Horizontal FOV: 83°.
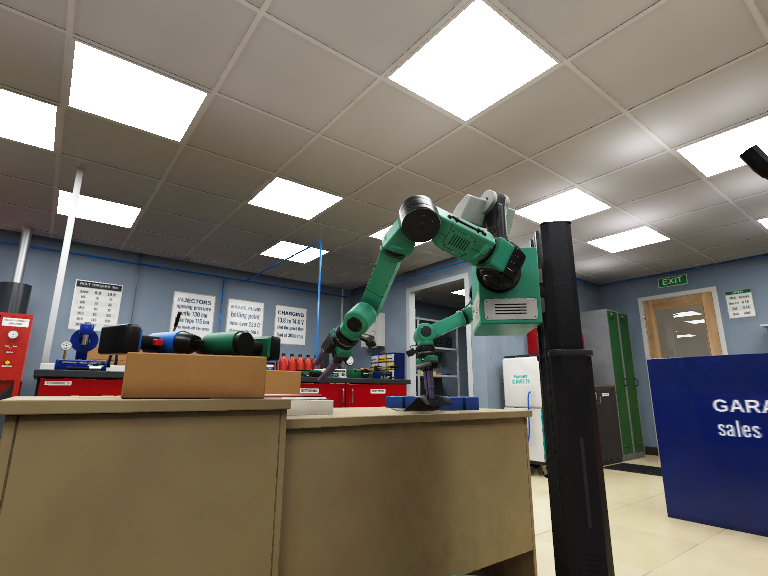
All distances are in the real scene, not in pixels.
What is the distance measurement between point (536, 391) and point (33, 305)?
16.736 ft

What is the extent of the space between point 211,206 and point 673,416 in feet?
12.65

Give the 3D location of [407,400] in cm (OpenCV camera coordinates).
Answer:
(9.9, 47.4, 182.9)

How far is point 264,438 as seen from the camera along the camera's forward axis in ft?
3.40

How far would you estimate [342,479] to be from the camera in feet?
3.89

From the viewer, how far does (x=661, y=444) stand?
2.86 m

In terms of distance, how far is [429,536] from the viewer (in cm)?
133.1

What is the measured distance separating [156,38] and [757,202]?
4.54m

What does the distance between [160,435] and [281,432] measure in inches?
10.68

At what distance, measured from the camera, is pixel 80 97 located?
7.813 ft

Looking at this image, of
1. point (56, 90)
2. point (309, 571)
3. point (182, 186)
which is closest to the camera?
point (309, 571)

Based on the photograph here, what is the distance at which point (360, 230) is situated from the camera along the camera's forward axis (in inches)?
170.93

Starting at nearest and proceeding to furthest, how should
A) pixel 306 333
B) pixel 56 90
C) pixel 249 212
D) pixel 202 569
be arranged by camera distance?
pixel 202 569
pixel 56 90
pixel 249 212
pixel 306 333

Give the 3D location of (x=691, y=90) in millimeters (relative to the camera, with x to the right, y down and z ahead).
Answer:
(1640, -1053, 2314)

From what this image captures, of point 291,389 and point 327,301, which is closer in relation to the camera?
point 291,389

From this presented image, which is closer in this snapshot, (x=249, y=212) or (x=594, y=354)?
(x=249, y=212)

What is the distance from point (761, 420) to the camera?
8.153 ft

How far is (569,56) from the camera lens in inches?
82.09

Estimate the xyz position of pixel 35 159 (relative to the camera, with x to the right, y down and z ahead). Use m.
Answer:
(-2.441, -0.900, 3.039)

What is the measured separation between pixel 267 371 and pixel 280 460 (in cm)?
49.4

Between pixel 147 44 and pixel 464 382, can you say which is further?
pixel 464 382

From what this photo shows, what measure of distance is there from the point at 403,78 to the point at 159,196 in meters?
2.42

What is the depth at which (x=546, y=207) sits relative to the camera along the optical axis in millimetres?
3761
